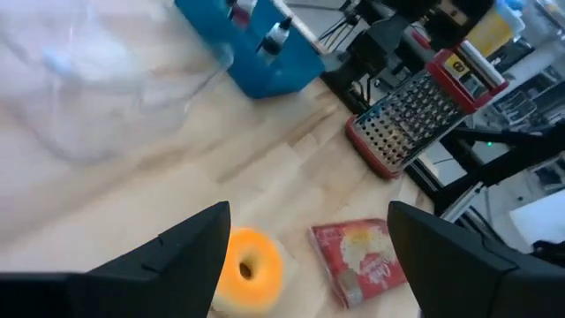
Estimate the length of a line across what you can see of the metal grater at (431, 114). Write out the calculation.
Physical size: about 11.4 cm
Edges: (404, 82), (446, 133)
Apparent size = sqrt((446 - 404)^2 + (133 - 82)^2) = 66 px
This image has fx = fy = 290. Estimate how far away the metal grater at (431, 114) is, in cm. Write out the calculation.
Distance = focal length * physical size / apparent size = 290 * 11.4 / 66 = 50.1 cm
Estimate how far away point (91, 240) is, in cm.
22.4
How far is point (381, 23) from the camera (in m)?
0.583
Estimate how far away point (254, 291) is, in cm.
25.0
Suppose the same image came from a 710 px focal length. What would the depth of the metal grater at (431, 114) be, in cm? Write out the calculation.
Distance = focal length * physical size / apparent size = 710 * 11.4 / 66 = 122.6 cm
